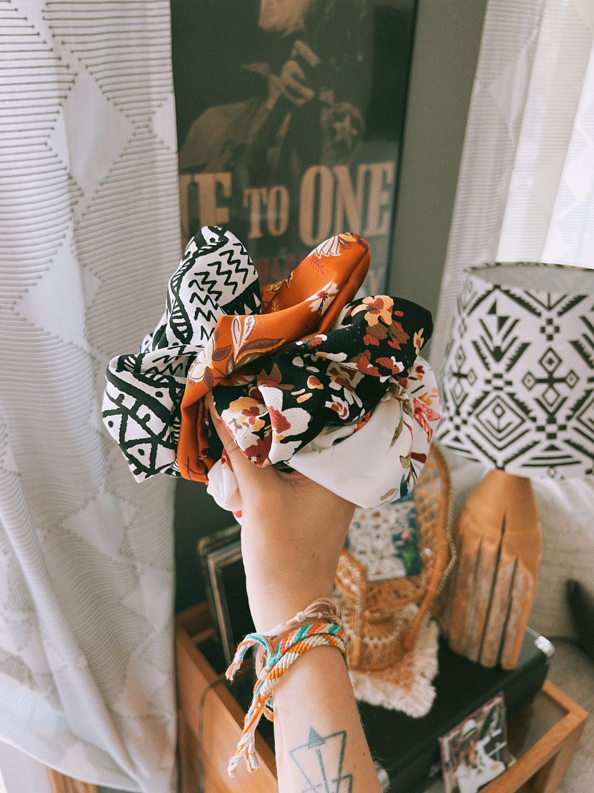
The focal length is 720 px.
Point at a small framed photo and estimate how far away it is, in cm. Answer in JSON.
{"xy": [226, 587], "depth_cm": 84.7}
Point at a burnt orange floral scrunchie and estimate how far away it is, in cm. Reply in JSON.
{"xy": [267, 336], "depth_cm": 43.5}
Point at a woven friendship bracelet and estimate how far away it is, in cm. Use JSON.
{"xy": [280, 667], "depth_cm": 48.4}
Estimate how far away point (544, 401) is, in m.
0.78
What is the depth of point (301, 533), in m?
0.50
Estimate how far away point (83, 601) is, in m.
0.78
